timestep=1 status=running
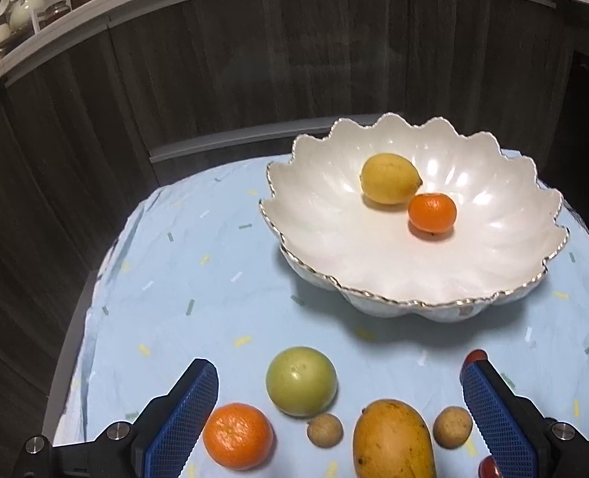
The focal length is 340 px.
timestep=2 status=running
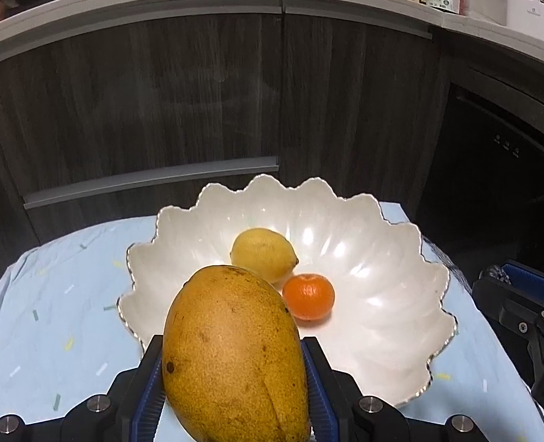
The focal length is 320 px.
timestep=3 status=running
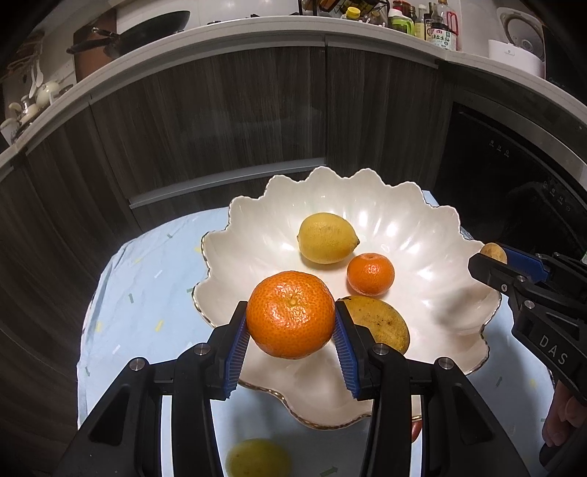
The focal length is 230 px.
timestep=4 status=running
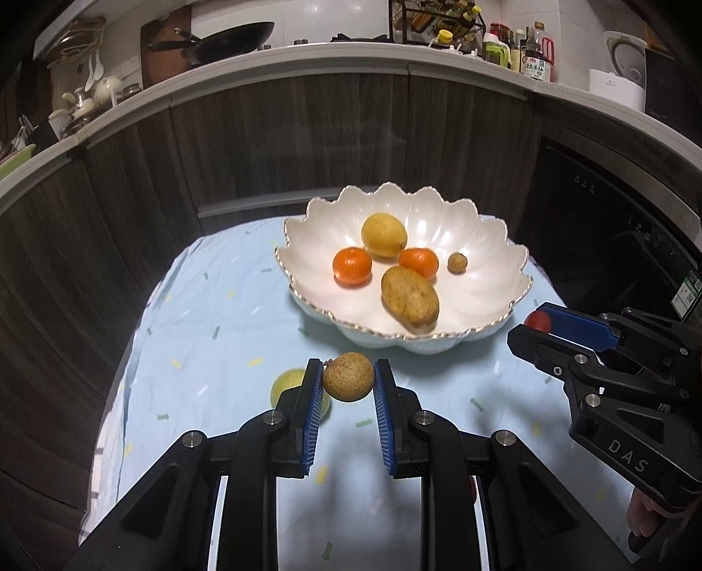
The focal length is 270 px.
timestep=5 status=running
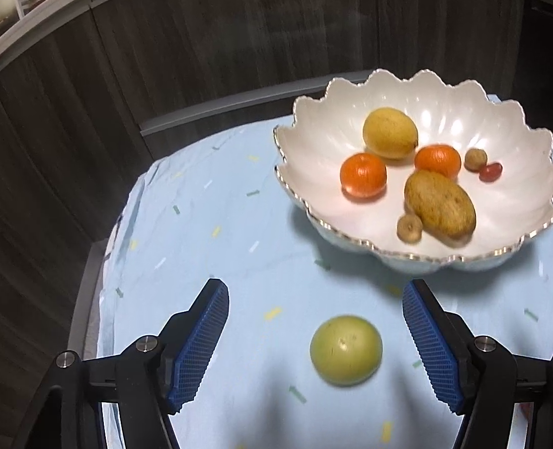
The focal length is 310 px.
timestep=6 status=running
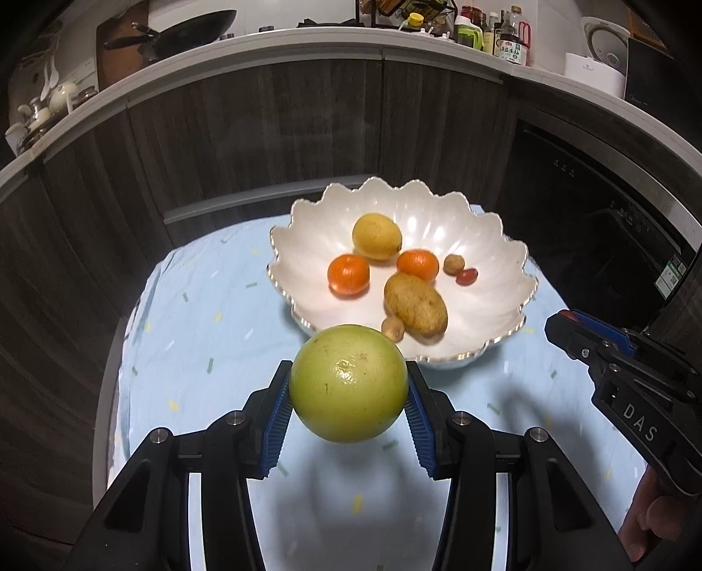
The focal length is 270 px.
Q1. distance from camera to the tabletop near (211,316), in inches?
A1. Approximately 10.9 inches.

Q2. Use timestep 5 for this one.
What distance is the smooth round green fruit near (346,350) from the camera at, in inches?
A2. The camera is 6.6 inches from the smooth round green fruit near (346,350).

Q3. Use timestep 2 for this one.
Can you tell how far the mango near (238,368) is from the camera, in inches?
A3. About 3.3 inches.

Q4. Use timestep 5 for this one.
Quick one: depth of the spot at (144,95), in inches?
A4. Its depth is about 23.8 inches.

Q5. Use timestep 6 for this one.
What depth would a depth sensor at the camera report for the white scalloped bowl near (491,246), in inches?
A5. That's 11.8 inches.

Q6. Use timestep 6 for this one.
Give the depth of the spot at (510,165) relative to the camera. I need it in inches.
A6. Depth: 24.2 inches.

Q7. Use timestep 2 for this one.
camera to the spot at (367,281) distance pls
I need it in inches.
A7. 12.7 inches, roughly.

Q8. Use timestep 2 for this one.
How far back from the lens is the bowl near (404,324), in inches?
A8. I'd estimate 10.4 inches.

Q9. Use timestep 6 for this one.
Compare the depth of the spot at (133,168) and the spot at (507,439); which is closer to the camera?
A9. The spot at (507,439) is nearer.

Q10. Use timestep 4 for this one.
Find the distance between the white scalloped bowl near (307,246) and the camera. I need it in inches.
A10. 12.7 inches from the camera.

